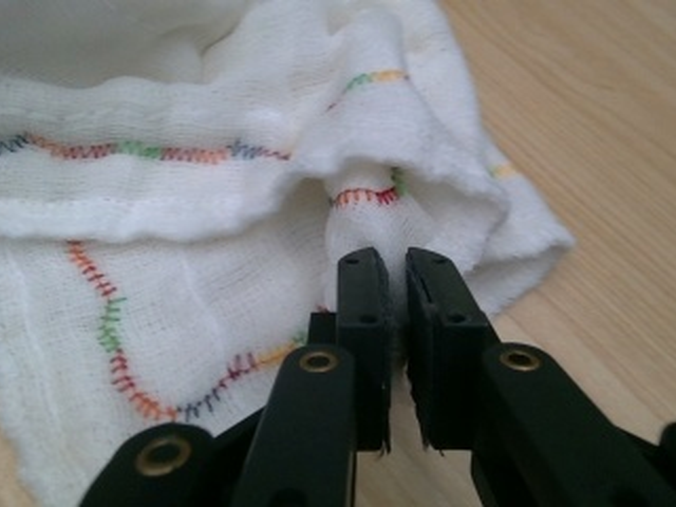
Which object, the point at (x=212, y=125) or the point at (x=417, y=34), has more distance to the camera?
[A] the point at (x=417, y=34)
[B] the point at (x=212, y=125)
Answer:
A
Along the viewing direction, how far away is the point at (x=155, y=195)?
[A] 5.8 centimetres
[B] 1.5 centimetres
[C] 2.9 centimetres
[D] 11.5 centimetres
Answer:
D
please estimate depth for the point at (x=286, y=104)
[A] 13.1 centimetres
[B] 6.2 centimetres
Answer:
A
What's the depth of the point at (x=121, y=358) in this frame?
[A] 11.4 centimetres
[B] 8.1 centimetres
[C] 5.7 centimetres
[D] 16.1 centimetres
Answer:
A
Give me the range from the camera to the point at (x=144, y=201).
[A] 7.8 centimetres
[B] 3.6 centimetres
[C] 11.3 centimetres
[D] 5.3 centimetres
Answer:
C
How far is the point at (x=212, y=125) away from the point at (x=155, y=195)?
[A] 2.4 centimetres
[B] 1.2 centimetres
Answer:
A
Distance, the point at (x=144, y=201) to the point at (x=377, y=49)?
[A] 22.3 centimetres
[B] 39.1 centimetres
[C] 7.2 centimetres
[D] 12.7 centimetres
Answer:
C
